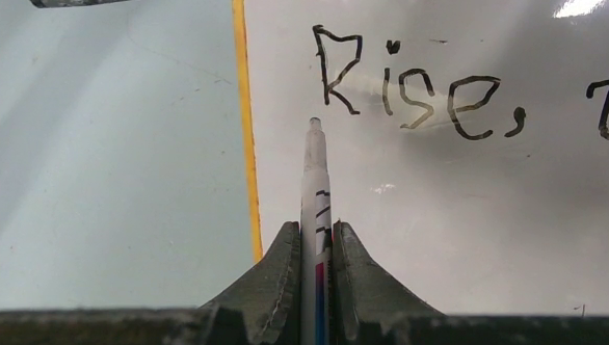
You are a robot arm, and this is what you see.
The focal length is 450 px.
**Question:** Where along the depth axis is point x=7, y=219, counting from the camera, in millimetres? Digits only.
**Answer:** 408

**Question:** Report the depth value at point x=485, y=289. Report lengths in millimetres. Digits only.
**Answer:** 238

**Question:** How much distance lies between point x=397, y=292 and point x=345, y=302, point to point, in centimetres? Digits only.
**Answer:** 1.0

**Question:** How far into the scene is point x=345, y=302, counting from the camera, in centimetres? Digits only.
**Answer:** 8.6

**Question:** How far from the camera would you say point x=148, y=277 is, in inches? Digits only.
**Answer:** 13.9

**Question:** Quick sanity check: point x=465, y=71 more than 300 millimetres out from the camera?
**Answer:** nope

